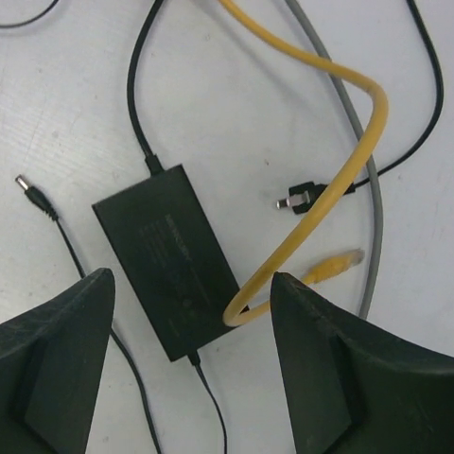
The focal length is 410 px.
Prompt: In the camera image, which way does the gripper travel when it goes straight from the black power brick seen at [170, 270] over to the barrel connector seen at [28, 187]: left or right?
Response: left

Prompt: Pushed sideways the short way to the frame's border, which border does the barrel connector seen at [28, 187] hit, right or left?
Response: left

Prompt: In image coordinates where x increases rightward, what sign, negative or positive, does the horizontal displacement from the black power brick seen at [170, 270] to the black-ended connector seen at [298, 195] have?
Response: positive

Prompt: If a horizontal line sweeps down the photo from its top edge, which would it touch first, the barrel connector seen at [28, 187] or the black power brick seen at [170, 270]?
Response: the barrel connector

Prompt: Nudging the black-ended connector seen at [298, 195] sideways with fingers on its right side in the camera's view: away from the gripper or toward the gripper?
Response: toward the gripper

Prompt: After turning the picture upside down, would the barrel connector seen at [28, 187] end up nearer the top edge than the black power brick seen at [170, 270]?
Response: no

